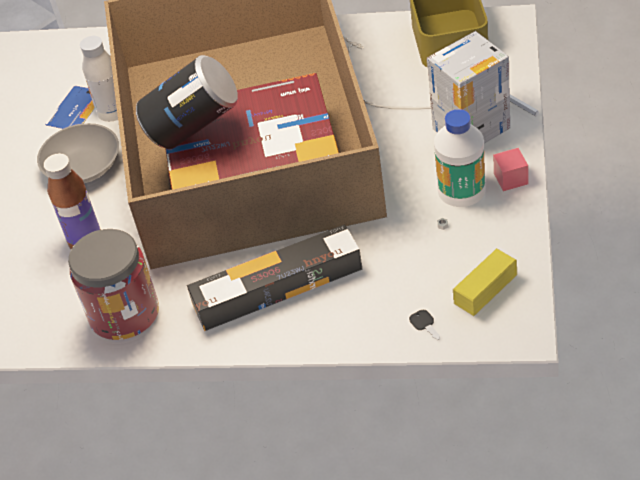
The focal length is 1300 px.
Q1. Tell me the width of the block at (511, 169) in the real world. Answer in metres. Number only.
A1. 0.04

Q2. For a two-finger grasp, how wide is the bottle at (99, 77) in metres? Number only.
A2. 0.03

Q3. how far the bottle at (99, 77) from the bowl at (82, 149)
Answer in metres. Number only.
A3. 0.10

